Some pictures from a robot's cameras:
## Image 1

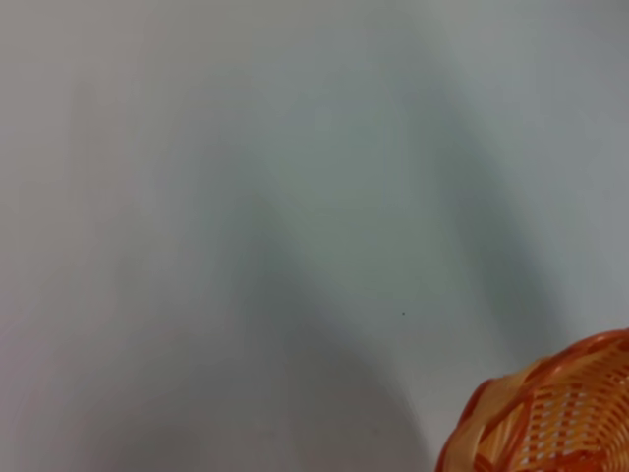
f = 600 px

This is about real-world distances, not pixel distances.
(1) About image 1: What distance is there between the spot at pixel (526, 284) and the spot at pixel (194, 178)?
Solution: Approximately 21.1 cm
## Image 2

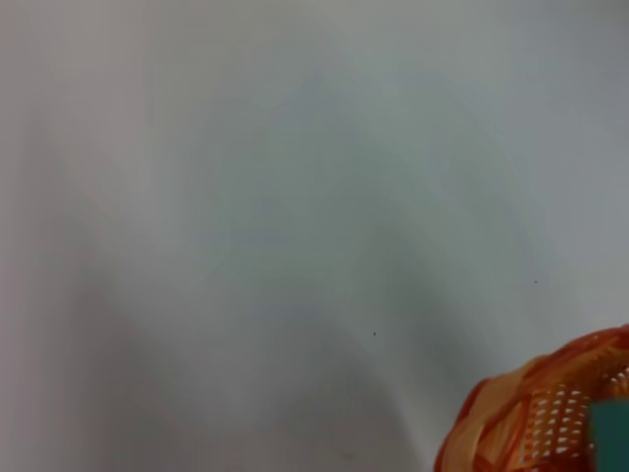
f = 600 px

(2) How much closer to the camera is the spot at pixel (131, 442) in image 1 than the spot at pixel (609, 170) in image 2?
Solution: 19.6 cm
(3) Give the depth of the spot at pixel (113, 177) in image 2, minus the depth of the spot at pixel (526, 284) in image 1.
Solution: -7.5 cm
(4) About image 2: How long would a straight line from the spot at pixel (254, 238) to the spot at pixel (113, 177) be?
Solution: Approximately 7.6 cm
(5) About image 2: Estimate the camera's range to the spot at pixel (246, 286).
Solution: Approximately 30.9 cm
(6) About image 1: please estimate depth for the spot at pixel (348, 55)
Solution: Approximately 36.1 cm
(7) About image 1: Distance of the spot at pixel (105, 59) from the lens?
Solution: Approximately 30.4 cm
